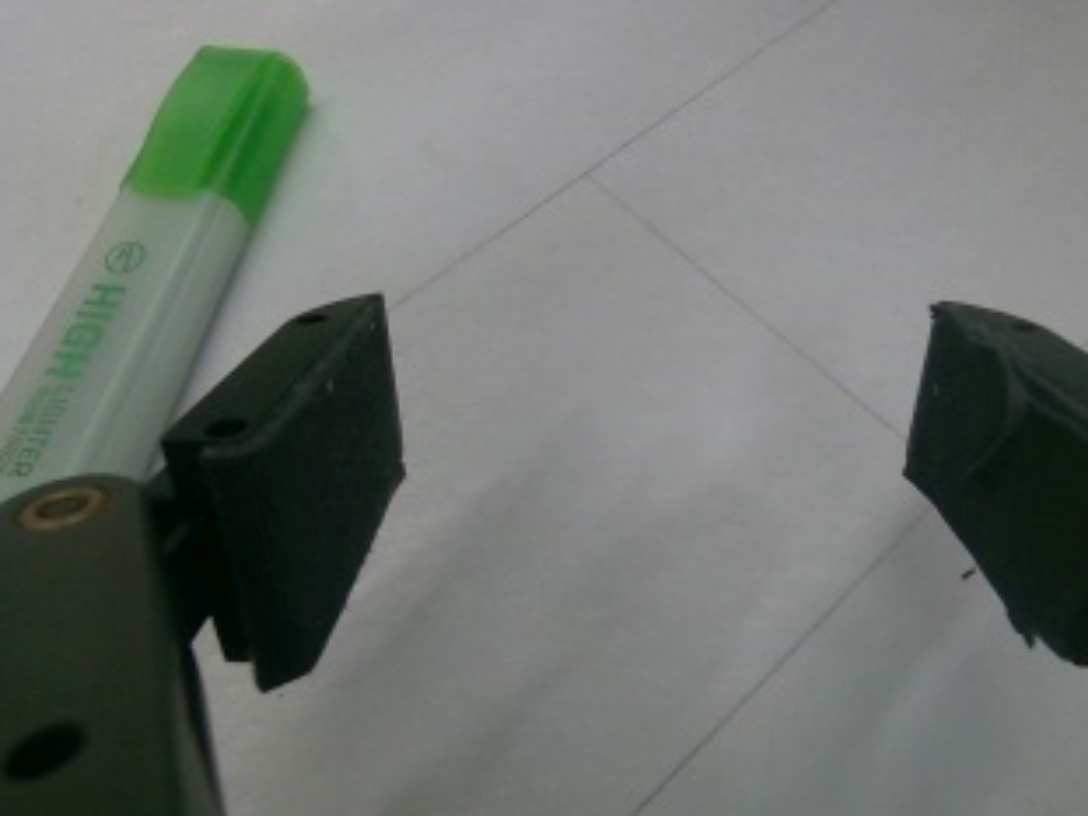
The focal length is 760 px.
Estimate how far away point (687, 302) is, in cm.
14.3
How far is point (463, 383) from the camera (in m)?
0.137
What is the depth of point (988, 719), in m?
0.110
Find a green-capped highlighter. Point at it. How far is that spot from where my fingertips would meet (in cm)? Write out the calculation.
Where the fingertips would meet: pixel (639, 387), depth ≈ 10.8 cm
Green-capped highlighter: pixel (89, 400), depth ≈ 12.2 cm
Forward = object depth - fingertip depth = 12.2 - 10.8 = 1.4 cm
Right of the fingertips ≈ -8.8 cm
Down from the fingertips ≈ 0.1 cm
Total distance = √(forward² + right² + down²) = √(1.4² + (-8.8)² + 0.1²) = 8.9 cm
